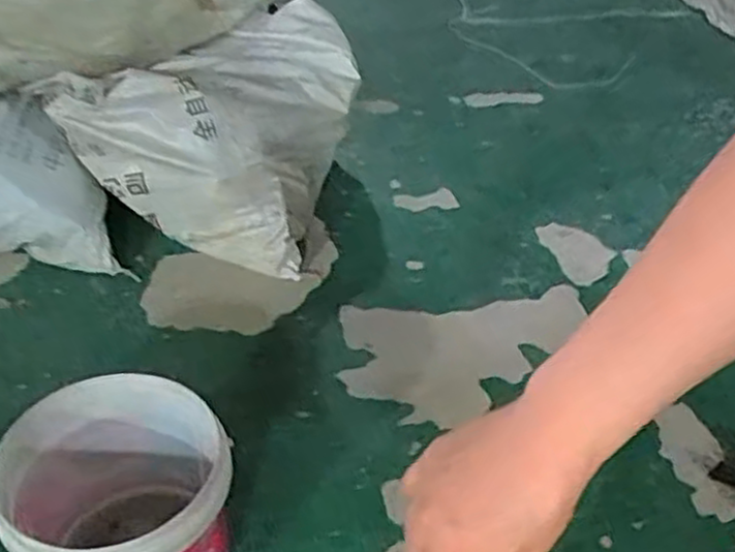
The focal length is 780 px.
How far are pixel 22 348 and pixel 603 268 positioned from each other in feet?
2.874

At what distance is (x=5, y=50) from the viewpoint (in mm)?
1095

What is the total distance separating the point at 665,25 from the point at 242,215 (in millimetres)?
1349

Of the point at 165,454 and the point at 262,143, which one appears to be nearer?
the point at 165,454

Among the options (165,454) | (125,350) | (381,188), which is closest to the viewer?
(165,454)

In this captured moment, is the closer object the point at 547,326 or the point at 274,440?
the point at 274,440

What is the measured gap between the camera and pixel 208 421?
789 mm

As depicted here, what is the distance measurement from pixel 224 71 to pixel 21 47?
0.283 m

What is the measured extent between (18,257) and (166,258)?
21.0 cm

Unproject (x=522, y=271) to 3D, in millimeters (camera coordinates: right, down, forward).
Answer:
(253, -7, 1261)

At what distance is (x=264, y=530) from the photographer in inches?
35.20

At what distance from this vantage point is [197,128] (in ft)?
3.720

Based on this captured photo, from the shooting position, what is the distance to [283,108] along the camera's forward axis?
1253 millimetres

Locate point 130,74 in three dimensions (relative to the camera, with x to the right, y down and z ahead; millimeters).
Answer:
(-331, -282, 1144)

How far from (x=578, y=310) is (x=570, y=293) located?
0.042 metres

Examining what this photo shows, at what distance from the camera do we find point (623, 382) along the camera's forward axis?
326 mm

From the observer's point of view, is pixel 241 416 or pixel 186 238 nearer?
pixel 241 416

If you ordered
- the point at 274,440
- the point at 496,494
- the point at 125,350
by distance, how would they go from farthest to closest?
the point at 125,350 → the point at 274,440 → the point at 496,494

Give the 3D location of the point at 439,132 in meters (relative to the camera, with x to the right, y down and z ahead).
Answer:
(0.149, -0.292, 1.607)

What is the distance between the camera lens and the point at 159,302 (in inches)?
46.58

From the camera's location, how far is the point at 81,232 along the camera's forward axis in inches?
46.24

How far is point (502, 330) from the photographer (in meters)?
1.157
